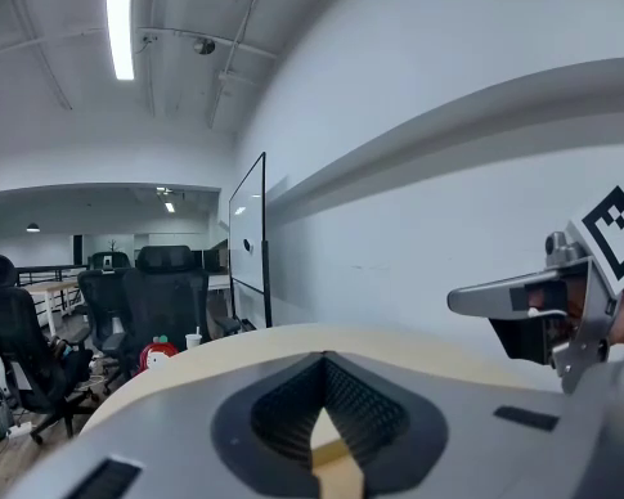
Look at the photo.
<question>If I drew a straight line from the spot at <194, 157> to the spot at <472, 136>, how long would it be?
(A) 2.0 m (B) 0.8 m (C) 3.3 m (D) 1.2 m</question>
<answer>C</answer>
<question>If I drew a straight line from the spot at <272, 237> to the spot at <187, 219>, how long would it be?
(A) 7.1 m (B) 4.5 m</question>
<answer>B</answer>
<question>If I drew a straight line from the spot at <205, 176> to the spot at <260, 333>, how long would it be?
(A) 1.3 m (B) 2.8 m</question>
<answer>B</answer>
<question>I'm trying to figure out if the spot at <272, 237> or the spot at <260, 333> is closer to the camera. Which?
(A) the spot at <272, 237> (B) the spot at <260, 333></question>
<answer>B</answer>
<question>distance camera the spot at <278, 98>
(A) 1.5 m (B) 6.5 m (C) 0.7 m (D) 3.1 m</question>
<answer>A</answer>
